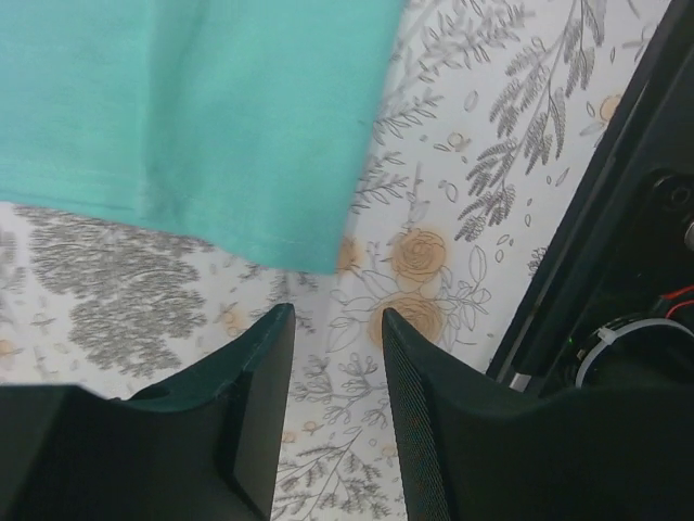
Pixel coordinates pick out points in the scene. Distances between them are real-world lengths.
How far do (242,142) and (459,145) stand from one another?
94mm

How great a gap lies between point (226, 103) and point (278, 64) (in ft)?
0.09

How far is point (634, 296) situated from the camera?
0.21 metres

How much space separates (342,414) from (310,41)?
0.650 feet

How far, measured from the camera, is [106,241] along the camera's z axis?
0.20 metres

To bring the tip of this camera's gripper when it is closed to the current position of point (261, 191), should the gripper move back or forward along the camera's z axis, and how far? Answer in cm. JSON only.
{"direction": "forward", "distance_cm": 4.2}

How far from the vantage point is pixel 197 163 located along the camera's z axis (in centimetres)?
18.4

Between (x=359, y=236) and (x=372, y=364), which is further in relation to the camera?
(x=372, y=364)

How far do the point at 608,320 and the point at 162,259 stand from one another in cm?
22.6

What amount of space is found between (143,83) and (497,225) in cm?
16.6

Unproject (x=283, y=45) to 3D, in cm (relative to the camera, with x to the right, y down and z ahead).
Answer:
(-2.1, -8.6, 16.5)

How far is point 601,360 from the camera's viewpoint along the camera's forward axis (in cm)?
20.8

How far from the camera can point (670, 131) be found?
184 millimetres

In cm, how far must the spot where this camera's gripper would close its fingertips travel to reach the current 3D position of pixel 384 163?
7.6

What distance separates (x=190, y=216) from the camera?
195 mm

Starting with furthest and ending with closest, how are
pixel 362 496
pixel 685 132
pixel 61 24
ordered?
1. pixel 362 496
2. pixel 685 132
3. pixel 61 24

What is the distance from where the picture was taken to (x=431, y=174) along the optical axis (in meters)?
0.19

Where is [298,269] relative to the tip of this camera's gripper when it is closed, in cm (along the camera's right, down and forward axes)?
(-1.8, -1.5, 5.8)

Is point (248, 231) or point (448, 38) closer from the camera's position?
point (448, 38)

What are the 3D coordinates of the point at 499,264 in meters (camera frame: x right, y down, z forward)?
(0.080, 0.000, 0.211)

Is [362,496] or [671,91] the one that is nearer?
[671,91]

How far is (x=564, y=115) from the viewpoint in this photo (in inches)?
7.09

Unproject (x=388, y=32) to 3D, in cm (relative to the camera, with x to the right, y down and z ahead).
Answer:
(2.0, -9.0, 16.4)

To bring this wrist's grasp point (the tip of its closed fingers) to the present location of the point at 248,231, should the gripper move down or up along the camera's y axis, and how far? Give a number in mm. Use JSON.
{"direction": "up", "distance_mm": 33}

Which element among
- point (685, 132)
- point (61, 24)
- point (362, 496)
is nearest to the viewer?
point (61, 24)

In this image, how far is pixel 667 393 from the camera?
0.03 metres

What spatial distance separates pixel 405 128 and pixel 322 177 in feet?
0.14
